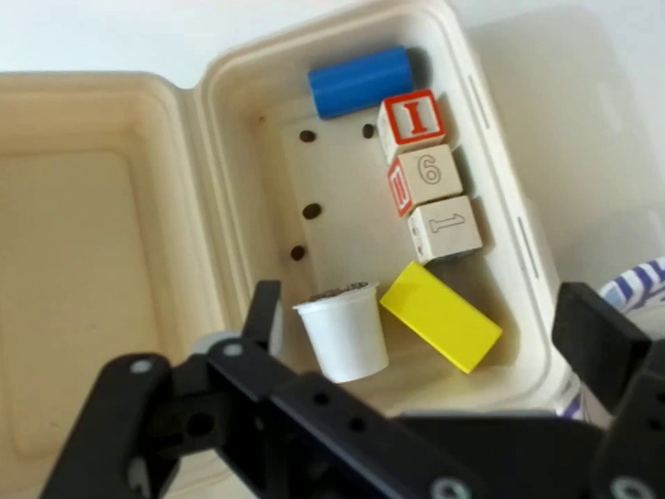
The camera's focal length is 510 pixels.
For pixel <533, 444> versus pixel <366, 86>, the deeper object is pixel <366, 86>.
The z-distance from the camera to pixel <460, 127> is 0.294 m.
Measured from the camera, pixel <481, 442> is 0.089 m away.
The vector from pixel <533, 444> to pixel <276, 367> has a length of 0.051 m.
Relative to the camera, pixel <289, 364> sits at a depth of 0.299 m.
